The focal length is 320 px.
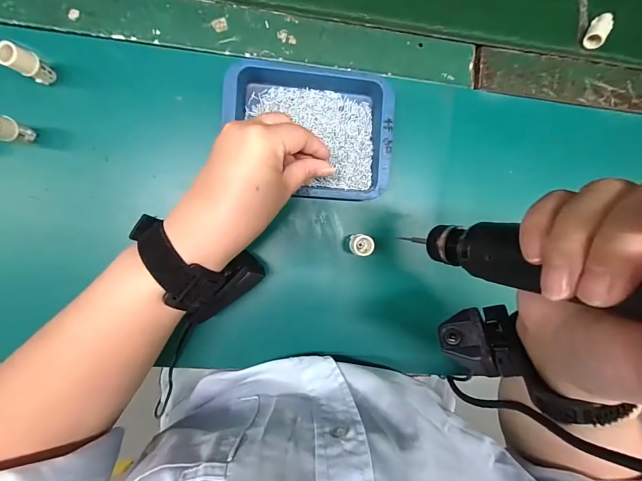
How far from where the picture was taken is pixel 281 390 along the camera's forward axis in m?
0.306

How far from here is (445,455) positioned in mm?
210

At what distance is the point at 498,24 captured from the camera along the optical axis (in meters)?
0.348

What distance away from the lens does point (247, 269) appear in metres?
0.269

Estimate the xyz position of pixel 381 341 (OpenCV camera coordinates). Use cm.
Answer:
(6.9, 11.5, 37.2)

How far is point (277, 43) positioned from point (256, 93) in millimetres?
55

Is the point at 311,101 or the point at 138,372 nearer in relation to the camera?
the point at 138,372

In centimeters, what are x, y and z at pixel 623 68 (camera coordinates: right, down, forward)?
(34.4, -19.6, 35.4)

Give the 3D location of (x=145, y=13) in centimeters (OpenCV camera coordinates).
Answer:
(-16.3, -21.2, 29.9)

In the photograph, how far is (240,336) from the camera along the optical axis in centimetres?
33.9

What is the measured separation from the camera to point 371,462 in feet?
0.648

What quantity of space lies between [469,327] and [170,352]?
0.832 ft

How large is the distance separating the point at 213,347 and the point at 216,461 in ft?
0.460

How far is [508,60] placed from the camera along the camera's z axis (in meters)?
0.337

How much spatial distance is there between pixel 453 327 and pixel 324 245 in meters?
0.184

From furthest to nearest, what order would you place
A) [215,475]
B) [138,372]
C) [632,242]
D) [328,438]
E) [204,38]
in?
[204,38]
[138,372]
[328,438]
[215,475]
[632,242]

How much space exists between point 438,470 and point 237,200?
8.26 inches

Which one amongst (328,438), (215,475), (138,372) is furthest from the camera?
(138,372)

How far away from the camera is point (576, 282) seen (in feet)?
0.389

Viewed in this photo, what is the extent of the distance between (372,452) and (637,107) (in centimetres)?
46.1

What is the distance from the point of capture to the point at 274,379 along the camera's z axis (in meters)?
0.314

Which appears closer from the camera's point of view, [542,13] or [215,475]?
[215,475]
